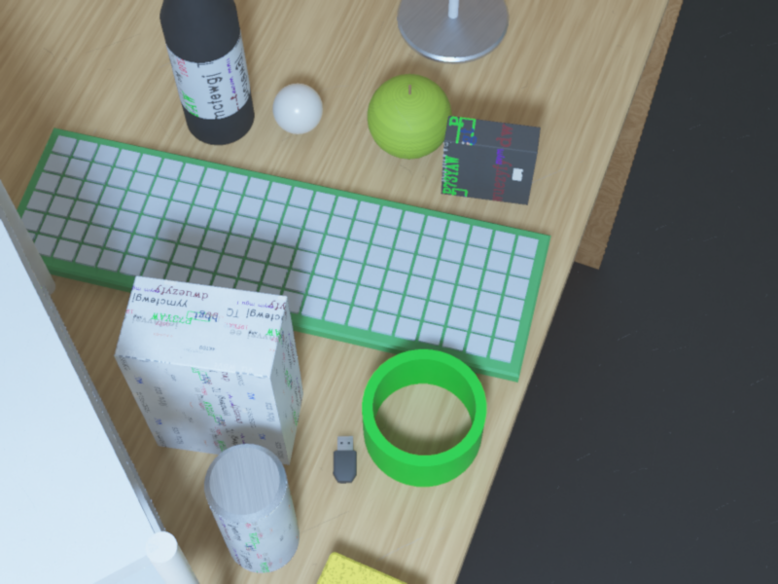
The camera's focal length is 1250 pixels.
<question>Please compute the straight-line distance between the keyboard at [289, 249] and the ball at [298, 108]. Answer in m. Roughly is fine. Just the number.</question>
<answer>0.12</answer>
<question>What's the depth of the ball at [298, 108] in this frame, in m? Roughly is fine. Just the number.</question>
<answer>1.05</answer>
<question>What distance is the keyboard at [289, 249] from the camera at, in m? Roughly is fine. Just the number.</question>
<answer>1.01</answer>
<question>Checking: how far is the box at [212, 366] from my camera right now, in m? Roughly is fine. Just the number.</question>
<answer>0.80</answer>
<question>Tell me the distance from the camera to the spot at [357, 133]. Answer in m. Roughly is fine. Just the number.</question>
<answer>1.08</answer>
